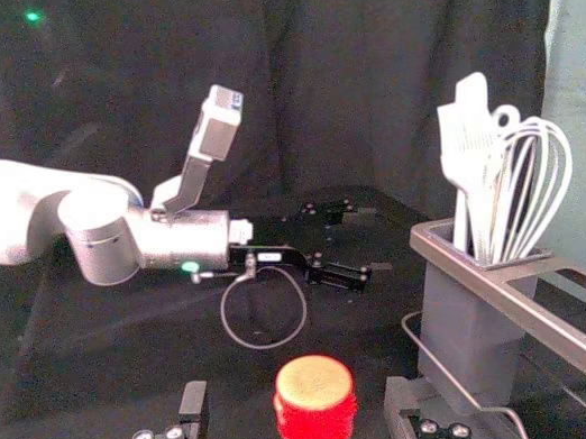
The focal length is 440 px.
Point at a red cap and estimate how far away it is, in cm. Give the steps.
Pixel: (316, 403)
Endpoints: (275, 408), (354, 399)
Span in the image = sqrt((354 - 275)^2 + (408 - 399)^2) = 80 px
Real span: about 3.0 cm
Depth = focal length * real span / span in the image = 440 * 3.0 / 80 = 16.5 cm
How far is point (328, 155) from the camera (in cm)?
86.3
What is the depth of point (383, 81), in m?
0.819
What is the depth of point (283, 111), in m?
0.807
